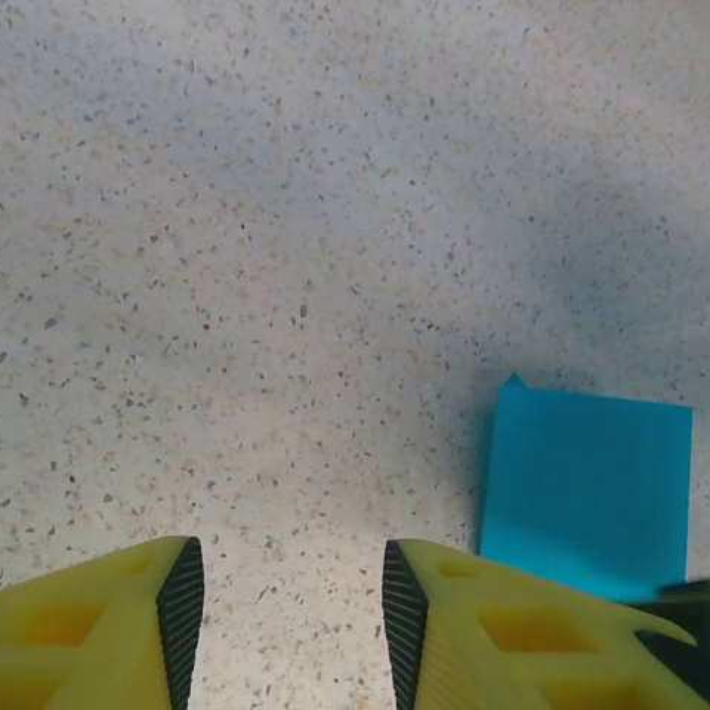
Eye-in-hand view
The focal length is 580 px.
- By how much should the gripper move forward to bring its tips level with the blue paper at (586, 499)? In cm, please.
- Around 11.9 cm.
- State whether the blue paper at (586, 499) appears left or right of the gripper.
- Right.
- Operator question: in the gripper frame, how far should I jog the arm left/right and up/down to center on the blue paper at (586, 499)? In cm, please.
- Right 12.1 cm; down 8.9 cm.
